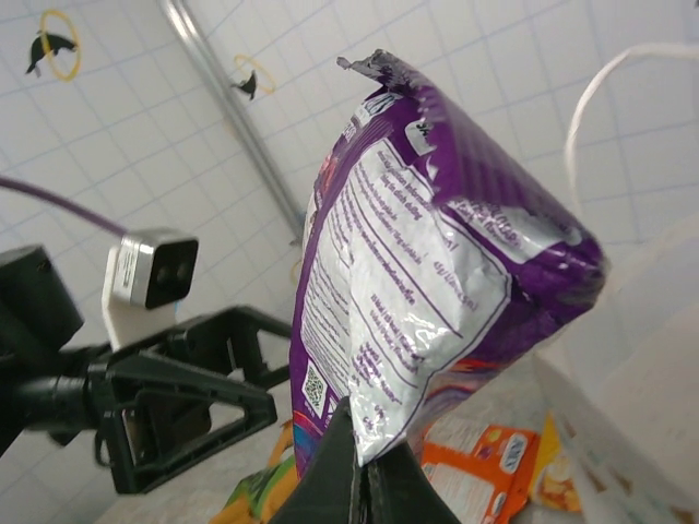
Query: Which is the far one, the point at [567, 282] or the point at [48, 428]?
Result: point at [48, 428]
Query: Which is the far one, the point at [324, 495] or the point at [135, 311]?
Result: point at [135, 311]
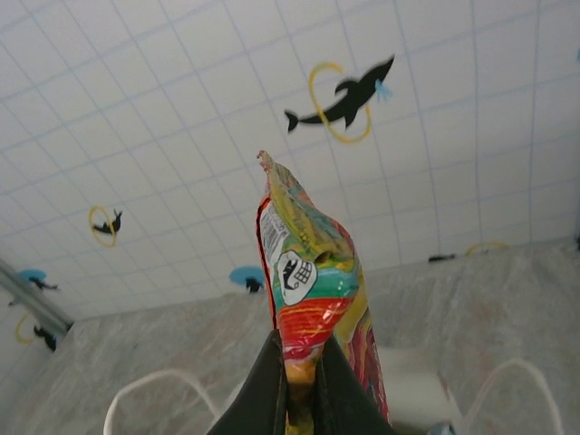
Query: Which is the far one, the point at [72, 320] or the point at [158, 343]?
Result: point at [72, 320]
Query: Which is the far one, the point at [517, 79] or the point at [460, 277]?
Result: point at [460, 277]
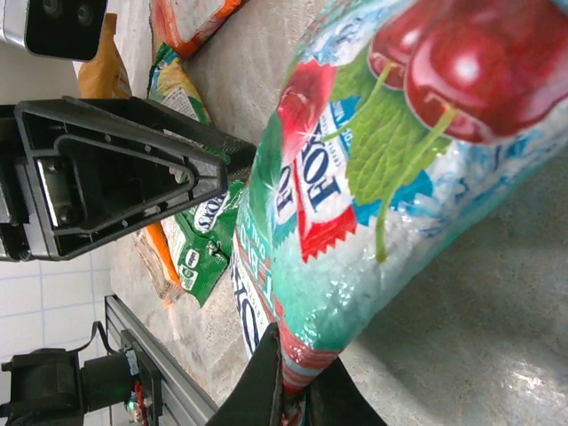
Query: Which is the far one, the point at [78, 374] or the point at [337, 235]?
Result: point at [78, 374]
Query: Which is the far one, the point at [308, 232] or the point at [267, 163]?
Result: point at [267, 163]
